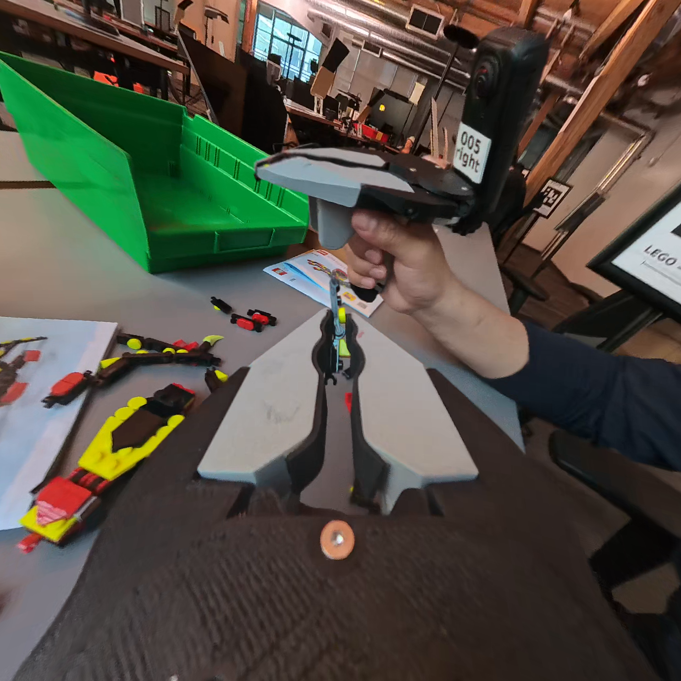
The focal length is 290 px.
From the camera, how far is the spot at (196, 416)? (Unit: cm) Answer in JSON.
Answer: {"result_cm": 7.8}
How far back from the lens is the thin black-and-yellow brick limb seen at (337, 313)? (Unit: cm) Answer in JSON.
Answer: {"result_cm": 13.7}
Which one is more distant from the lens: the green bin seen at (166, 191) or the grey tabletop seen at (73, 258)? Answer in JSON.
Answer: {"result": "green bin"}
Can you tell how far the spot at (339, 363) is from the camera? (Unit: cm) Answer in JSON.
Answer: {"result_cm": 13.8}
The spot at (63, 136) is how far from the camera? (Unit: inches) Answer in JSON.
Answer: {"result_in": 10.0}
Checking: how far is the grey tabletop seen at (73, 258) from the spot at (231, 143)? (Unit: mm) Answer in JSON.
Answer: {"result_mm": 276}
